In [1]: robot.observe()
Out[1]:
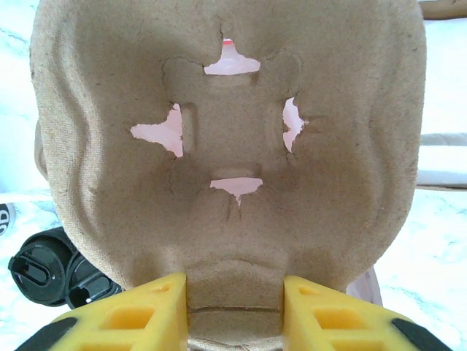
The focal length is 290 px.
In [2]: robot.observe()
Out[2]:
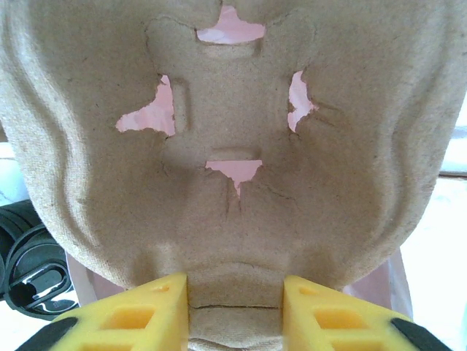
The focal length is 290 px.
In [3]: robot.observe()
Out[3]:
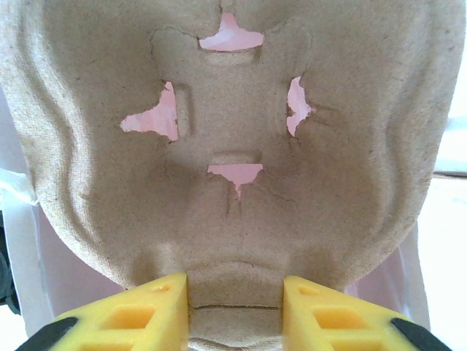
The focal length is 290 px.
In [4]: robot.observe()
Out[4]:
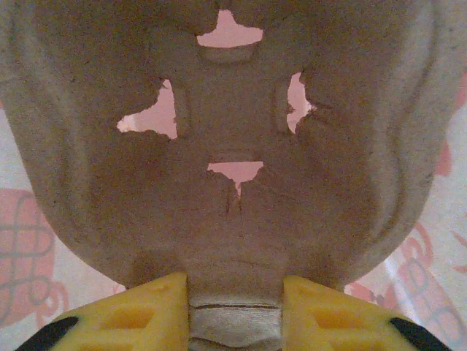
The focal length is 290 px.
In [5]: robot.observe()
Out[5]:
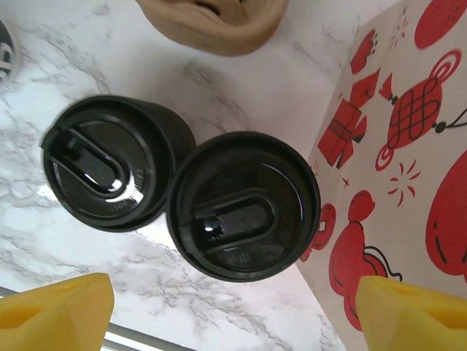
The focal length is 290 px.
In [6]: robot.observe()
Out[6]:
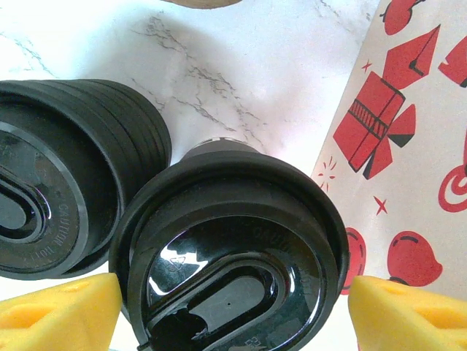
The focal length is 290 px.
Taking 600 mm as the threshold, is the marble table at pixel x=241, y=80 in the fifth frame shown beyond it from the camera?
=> Nope
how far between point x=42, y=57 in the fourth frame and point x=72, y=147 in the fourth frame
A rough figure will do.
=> Point x=42, y=57 in the fourth frame and point x=72, y=147 in the fourth frame are 22 mm apart.
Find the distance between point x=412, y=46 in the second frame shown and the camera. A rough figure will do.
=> The camera's distance to point x=412, y=46 in the second frame shown comes out to 65 mm.
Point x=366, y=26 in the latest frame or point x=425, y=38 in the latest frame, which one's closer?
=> Of point x=425, y=38 in the latest frame and point x=366, y=26 in the latest frame, the lower depth value goes to point x=425, y=38 in the latest frame.
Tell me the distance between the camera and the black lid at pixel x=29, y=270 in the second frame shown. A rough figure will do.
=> The scene depth at the black lid at pixel x=29, y=270 in the second frame shown is 233 mm.
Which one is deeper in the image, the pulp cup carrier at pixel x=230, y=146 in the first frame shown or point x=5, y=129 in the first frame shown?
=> Of point x=5, y=129 in the first frame shown and the pulp cup carrier at pixel x=230, y=146 in the first frame shown, the camera is farther from point x=5, y=129 in the first frame shown.
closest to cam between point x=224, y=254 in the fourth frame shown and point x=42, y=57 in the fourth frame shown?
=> Looking at point x=224, y=254 in the fourth frame shown and point x=42, y=57 in the fourth frame shown, the camera sits closer to point x=42, y=57 in the fourth frame shown.
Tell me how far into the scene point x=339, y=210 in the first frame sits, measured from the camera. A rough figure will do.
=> Looking through the camera, point x=339, y=210 in the first frame is about 88 mm away.
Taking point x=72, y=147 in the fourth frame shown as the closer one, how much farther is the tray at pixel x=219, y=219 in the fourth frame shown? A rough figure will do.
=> The difference in camera distance, the tray at pixel x=219, y=219 in the fourth frame shown minus point x=72, y=147 in the fourth frame shown, is 20 mm.
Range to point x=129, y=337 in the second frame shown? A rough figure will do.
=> Seen from the camera, point x=129, y=337 in the second frame shown lies at a depth of 58 mm.
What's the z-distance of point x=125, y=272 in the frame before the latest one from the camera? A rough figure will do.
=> Point x=125, y=272 in the frame before the latest one is at a depth of 281 mm.
